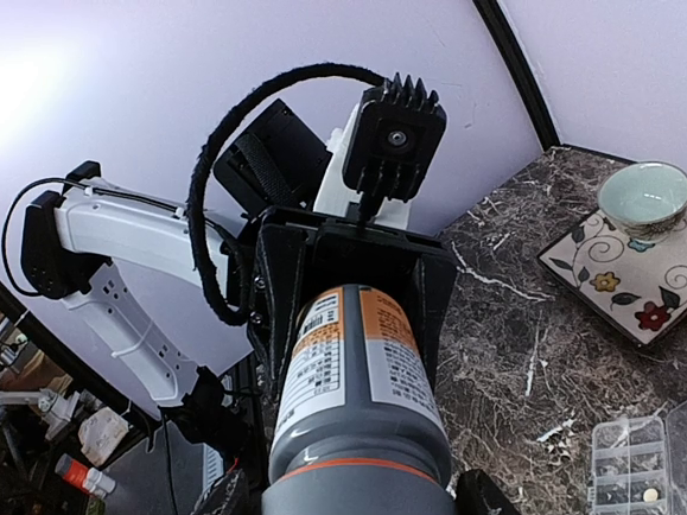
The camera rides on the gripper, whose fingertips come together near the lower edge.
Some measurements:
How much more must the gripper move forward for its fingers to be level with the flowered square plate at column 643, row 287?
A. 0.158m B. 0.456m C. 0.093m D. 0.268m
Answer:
D
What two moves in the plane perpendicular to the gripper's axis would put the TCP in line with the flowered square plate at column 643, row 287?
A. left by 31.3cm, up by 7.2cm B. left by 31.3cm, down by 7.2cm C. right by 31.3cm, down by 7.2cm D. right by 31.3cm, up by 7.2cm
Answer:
C
